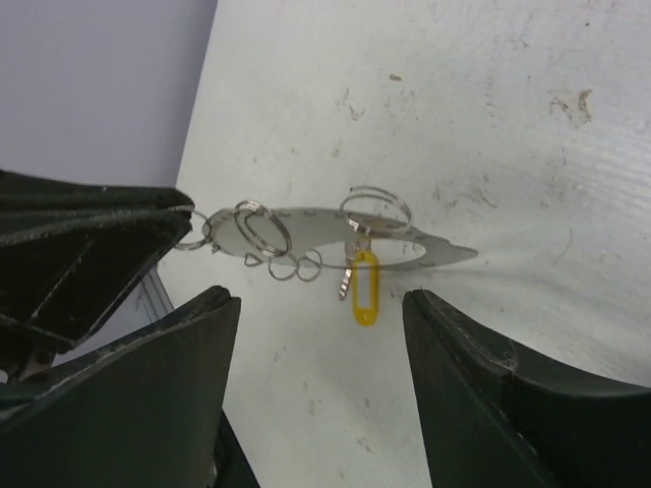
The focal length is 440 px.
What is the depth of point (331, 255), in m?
0.33
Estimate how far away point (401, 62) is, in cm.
28.4
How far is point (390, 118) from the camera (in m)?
0.29
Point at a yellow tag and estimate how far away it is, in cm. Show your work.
Pixel: (364, 263)
Endpoints: (364, 250), (364, 325)
Size in the image = 325 - 250 = 75 px
True size ≈ 4.9 cm
Depth = focal length * true size / size in the image = 440 * 4.9 / 75 = 28.7 cm
